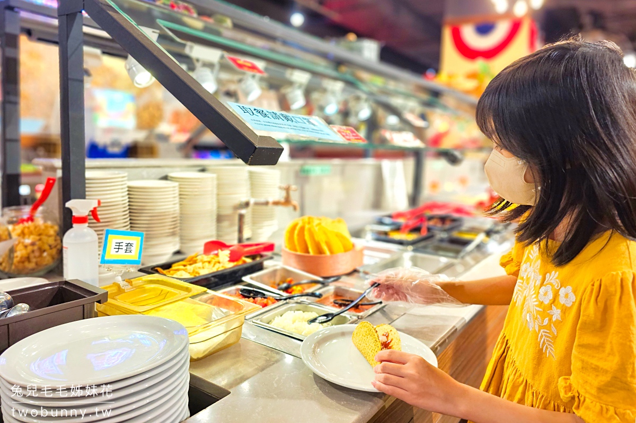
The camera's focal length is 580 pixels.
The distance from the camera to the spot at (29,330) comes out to 37.6 inches.
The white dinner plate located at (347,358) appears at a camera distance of 43.2 inches.
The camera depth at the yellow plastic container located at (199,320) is 42.9 inches.
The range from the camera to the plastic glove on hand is 52.7 inches.
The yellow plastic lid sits 47.0 inches from the camera.
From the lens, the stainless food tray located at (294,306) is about 53.3 inches away.
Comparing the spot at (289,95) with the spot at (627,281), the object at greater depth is the spot at (289,95).
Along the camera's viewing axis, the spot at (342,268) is 63.2 inches out.
